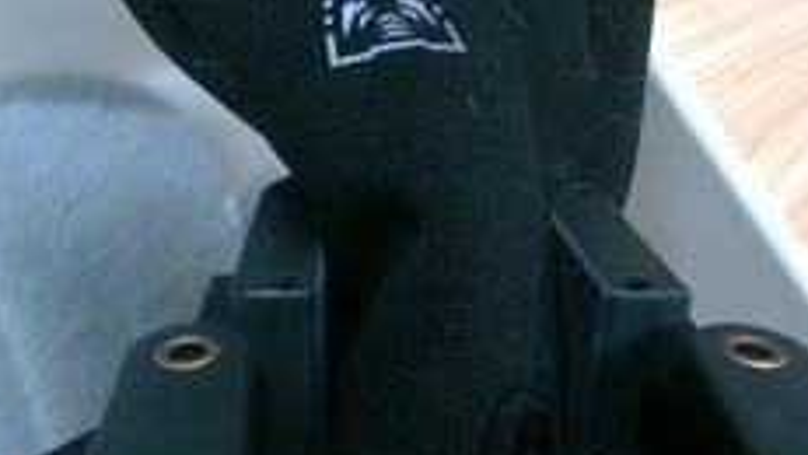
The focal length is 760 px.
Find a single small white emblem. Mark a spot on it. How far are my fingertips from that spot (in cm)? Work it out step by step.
Where the fingertips would meet: pixel (443, 292), depth ≈ 11.2 cm
Single small white emblem: pixel (386, 15), depth ≈ 9.5 cm
Ahead = object depth - fingertip depth = 9.5 - 11.2 = -1.7 cm
Right of the fingertips ≈ -0.9 cm
Down from the fingertips ≈ -3.6 cm
Total distance = √(ahead² + right² + down²) = √((-1.7)² + (-0.9)² + (-3.6)²) = 4.1 cm
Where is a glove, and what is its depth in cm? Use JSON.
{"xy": [421, 180], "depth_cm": 8.9}
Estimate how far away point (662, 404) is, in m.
0.080
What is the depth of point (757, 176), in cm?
32.1
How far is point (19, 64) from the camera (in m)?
0.246
